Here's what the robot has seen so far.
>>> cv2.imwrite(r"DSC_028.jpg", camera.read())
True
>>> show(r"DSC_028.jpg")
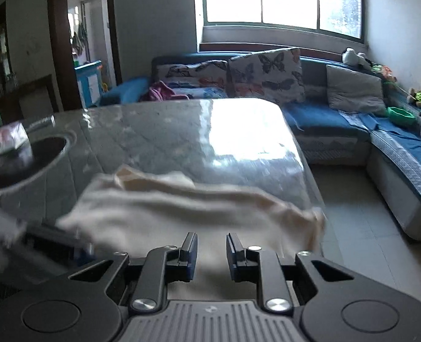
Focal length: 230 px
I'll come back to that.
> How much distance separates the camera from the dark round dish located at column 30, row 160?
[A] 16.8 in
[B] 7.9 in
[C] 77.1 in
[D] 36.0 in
A
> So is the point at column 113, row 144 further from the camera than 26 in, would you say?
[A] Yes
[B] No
B
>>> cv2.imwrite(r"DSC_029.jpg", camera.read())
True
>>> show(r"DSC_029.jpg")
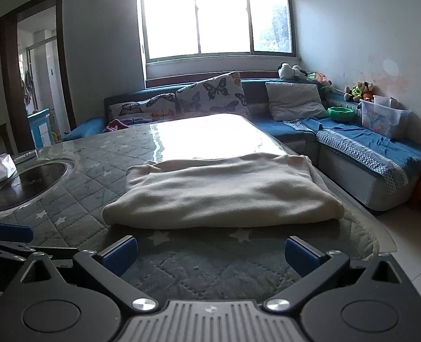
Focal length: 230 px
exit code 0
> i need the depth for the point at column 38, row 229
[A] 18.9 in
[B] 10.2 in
B
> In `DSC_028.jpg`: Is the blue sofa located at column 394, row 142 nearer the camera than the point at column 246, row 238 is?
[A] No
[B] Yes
A
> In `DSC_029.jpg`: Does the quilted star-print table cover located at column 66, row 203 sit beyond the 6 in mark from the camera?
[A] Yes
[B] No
A
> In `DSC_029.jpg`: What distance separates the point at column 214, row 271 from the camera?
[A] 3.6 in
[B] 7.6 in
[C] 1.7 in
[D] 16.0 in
B
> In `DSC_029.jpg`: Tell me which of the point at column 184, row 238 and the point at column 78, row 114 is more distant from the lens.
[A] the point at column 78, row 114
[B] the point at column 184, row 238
A
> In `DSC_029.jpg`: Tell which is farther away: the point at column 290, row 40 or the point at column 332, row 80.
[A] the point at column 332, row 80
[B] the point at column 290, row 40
B
